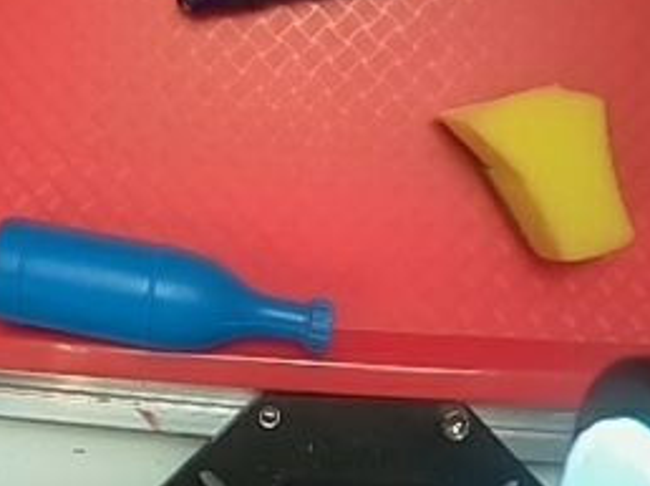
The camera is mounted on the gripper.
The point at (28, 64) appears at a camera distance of 27.8 cm.
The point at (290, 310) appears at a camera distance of 27.0 cm.
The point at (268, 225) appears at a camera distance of 28.5 cm.
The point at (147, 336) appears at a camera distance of 26.2 cm.
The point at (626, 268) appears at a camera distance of 29.4 cm.
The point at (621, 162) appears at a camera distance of 29.2 cm.
